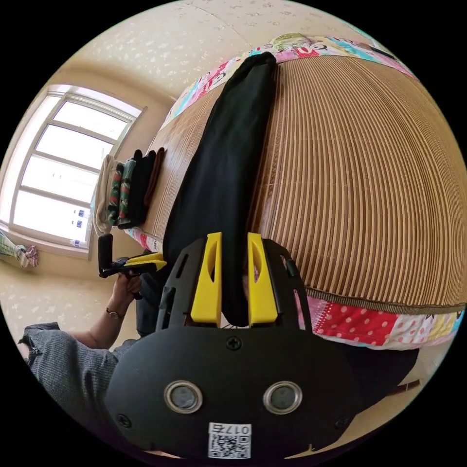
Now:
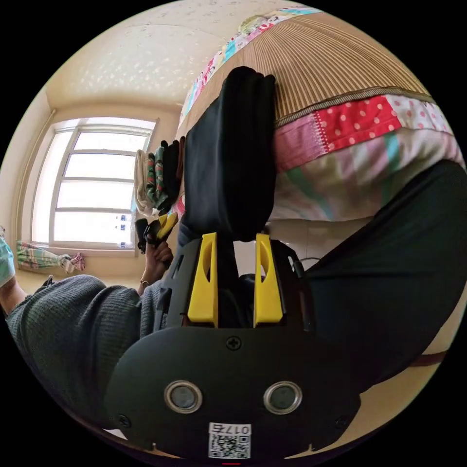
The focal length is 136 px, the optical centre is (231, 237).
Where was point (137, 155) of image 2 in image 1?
[105, 160]
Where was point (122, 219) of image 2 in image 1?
[80, 214]
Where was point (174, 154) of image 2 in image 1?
[147, 170]
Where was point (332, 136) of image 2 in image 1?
[329, 325]
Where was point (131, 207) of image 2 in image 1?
[91, 202]
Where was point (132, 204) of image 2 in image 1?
[92, 199]
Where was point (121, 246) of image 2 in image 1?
[75, 245]
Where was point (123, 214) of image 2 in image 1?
[82, 208]
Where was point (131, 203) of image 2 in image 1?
[91, 198]
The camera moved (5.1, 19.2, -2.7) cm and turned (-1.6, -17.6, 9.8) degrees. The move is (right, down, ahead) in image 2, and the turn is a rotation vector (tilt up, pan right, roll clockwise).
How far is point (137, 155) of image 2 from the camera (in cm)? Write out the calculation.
In image 1: (105, 160)
Lens distortion: too large to triangulate
Estimated depth ≈ 56.4 cm
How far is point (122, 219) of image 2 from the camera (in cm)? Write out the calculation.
In image 1: (80, 214)
Lens distortion: too large to triangulate
Estimated depth ≈ 131.9 cm
